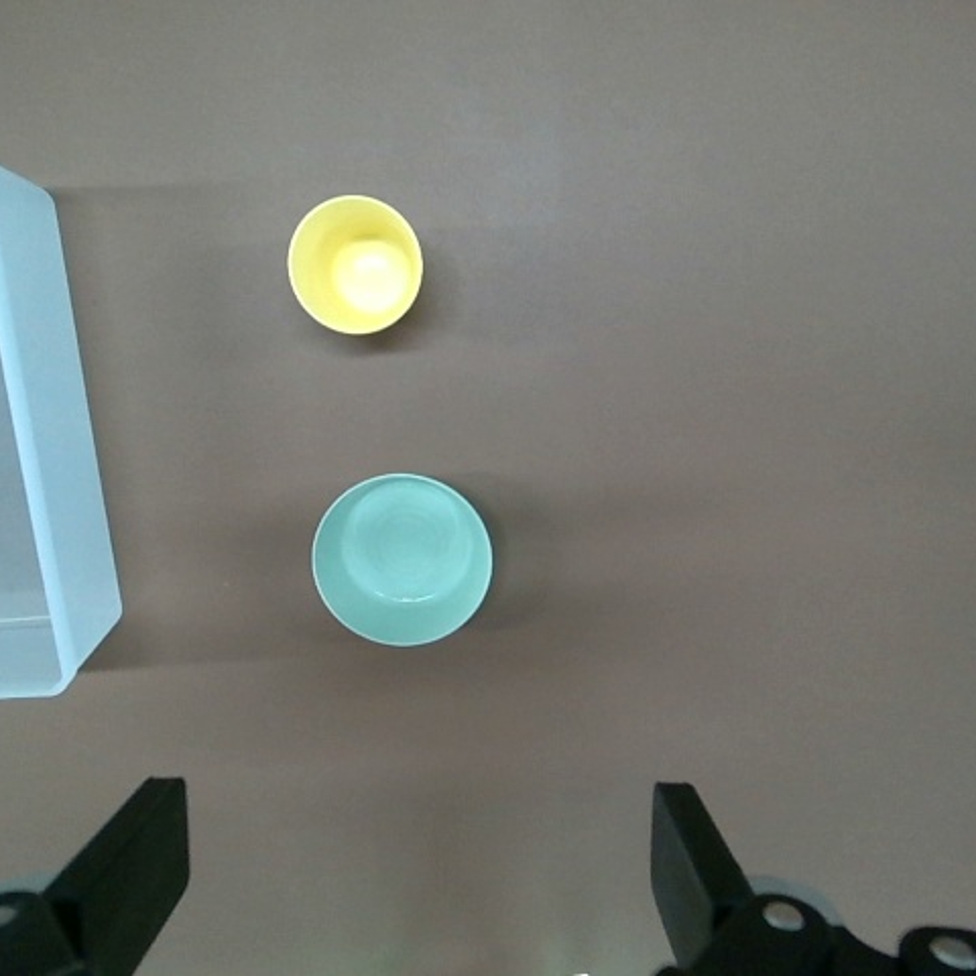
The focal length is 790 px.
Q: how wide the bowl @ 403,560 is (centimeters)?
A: about 12.8 centimeters
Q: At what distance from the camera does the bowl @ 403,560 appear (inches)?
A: about 22.7 inches
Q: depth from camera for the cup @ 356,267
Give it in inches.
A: about 20.7 inches
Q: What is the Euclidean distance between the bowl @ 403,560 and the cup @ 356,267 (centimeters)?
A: about 20.7 centimeters
